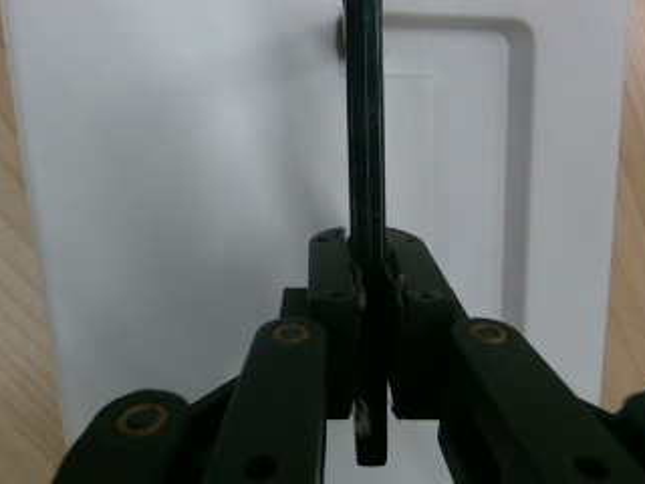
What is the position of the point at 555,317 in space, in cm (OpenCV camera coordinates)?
(9.4, 3.1, 17.5)

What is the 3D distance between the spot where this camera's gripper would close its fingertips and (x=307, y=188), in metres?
0.049

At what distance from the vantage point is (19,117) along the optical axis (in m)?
0.132

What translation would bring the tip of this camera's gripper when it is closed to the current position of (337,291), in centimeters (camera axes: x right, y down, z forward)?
(-0.7, 0.1, -3.2)

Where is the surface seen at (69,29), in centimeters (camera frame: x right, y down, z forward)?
(-7.6, -6.4, 13.0)

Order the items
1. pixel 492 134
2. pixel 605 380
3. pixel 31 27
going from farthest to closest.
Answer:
pixel 605 380
pixel 492 134
pixel 31 27

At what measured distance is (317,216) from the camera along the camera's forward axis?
15.2cm

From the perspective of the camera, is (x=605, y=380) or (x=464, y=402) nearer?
(x=464, y=402)

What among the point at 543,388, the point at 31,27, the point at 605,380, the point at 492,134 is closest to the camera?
the point at 543,388

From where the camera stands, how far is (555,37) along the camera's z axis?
15.7cm

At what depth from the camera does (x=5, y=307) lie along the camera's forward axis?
0.139m

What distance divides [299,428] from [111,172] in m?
0.115

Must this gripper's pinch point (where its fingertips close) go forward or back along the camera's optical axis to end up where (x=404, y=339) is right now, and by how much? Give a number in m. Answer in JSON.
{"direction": "back", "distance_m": 0.035}

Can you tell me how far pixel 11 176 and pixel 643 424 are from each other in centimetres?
16.4

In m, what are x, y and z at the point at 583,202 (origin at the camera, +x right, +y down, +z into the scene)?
(0.102, -0.015, 0.170)

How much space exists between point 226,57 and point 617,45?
0.144 meters

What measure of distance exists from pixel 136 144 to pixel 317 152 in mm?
58

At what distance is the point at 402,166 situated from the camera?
154mm

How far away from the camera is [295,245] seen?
0.152m

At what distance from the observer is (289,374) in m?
0.063

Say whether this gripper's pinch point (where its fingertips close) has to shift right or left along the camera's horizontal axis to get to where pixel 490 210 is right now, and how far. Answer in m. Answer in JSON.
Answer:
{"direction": "right", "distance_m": 0.053}

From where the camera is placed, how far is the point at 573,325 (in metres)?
0.177

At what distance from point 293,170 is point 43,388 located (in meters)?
0.110

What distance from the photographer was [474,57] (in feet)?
0.503

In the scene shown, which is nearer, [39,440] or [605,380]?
[39,440]

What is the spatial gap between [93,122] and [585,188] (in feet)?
0.582

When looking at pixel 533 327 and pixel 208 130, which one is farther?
pixel 533 327
